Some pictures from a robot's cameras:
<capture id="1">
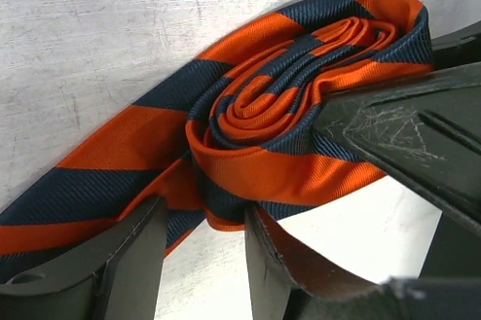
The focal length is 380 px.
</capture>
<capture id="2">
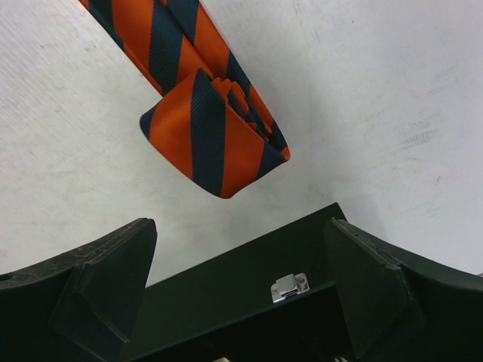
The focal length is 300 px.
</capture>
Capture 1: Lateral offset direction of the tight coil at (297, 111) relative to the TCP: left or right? right
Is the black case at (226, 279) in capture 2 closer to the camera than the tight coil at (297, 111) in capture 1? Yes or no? No
